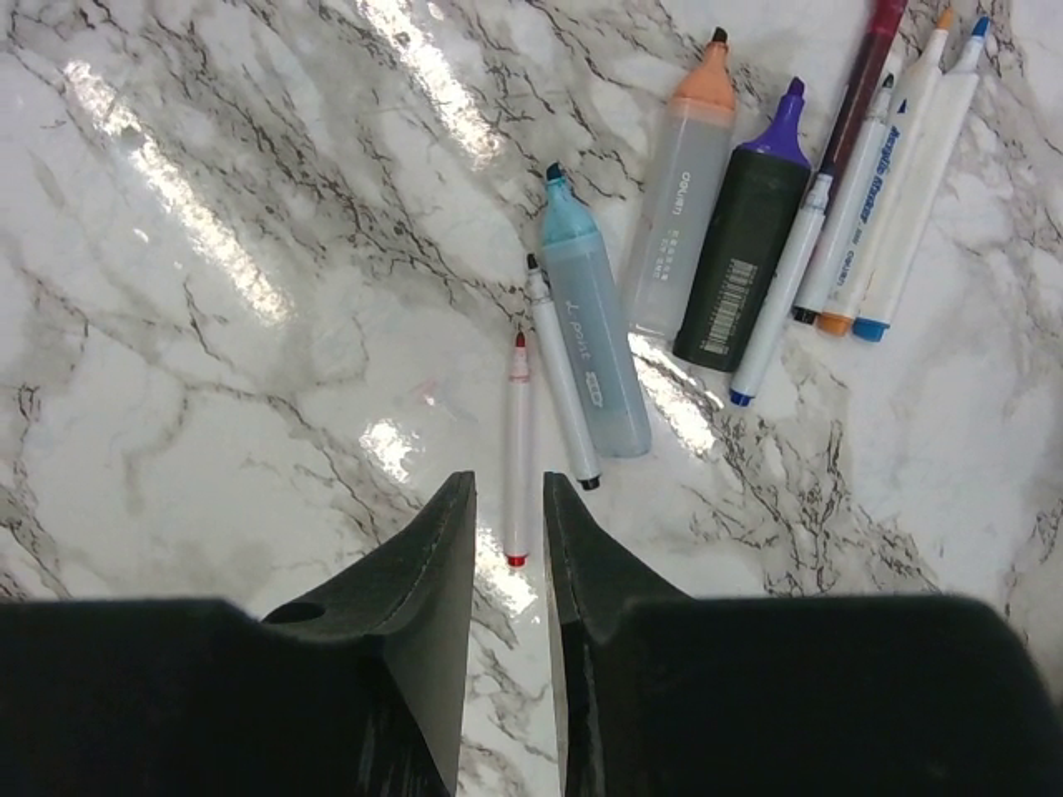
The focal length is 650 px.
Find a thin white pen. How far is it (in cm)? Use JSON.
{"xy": [560, 379], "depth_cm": 23.4}
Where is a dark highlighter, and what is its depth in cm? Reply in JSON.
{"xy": [741, 233], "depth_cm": 22.0}
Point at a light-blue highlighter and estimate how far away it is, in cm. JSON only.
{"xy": [597, 341], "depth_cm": 22.1}
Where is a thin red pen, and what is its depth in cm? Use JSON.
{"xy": [520, 449], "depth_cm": 24.5}
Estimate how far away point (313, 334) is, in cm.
23.5
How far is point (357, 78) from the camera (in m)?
0.22
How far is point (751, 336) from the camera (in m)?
0.23
